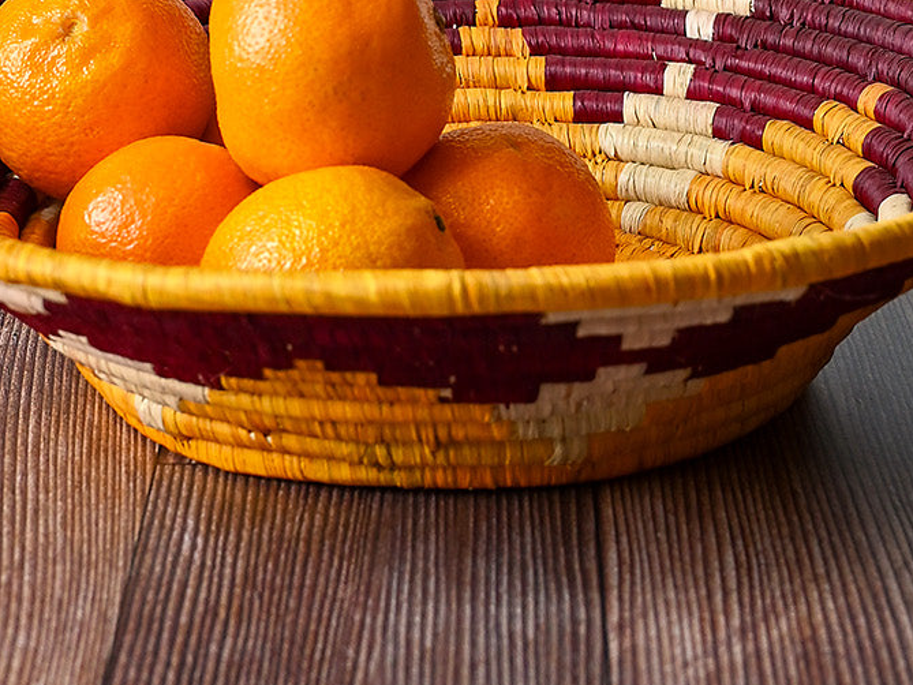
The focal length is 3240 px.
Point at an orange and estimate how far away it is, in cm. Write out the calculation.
Pixel: (332, 225)
Edge pixels: (217, 228), (445, 225)
Size in pixels = sqrt((445 - 217)^2 + (228 - 225)^2) = 228 px
Actual size: about 5.1 cm
Distance from the camera = focal length * actual size / size in pixels = 3240 * 5.1 / 228 = 72.5 cm
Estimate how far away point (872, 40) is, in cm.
86.8
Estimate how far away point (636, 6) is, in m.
0.92
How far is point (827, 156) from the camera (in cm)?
84.7
